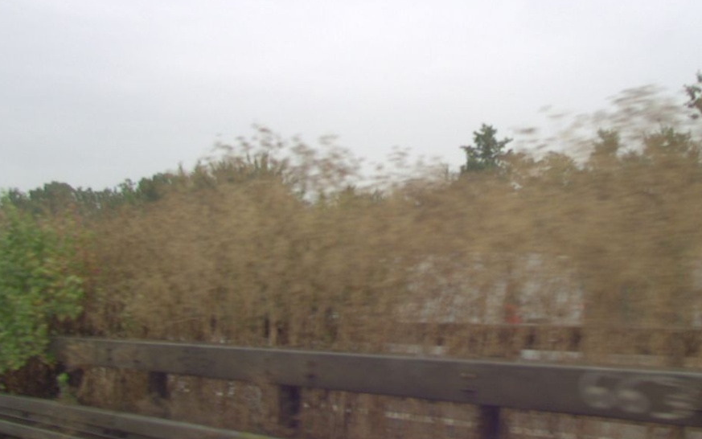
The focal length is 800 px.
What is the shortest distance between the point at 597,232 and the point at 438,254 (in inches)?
28.2

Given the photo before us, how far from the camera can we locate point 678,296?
3170mm

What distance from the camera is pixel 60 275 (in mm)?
5896

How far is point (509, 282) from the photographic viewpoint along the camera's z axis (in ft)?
11.5

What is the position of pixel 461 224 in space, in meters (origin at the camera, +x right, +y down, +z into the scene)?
(0.51, 0.03, 3.65)

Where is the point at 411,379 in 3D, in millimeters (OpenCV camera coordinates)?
(477, 1205, 6140)

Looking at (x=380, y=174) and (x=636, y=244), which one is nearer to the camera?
(x=636, y=244)

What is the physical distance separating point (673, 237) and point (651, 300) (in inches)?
12.1

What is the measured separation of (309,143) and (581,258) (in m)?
1.94

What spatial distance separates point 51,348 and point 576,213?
4016mm

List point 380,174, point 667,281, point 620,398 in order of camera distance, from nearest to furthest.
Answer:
point 620,398, point 667,281, point 380,174

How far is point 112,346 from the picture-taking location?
17.6 ft

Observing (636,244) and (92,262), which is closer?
(636,244)

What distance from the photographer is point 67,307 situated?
592cm

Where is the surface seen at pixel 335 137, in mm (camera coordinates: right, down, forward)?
(-83, -486, 4993)

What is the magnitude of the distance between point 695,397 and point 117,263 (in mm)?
4829

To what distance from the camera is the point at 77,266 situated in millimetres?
6285

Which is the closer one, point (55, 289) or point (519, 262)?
point (519, 262)

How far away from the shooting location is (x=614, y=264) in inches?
138

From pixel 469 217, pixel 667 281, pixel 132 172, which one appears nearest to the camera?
pixel 667 281

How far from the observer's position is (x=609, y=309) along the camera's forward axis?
329 centimetres

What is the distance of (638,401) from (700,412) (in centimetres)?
22

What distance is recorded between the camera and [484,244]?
3623mm
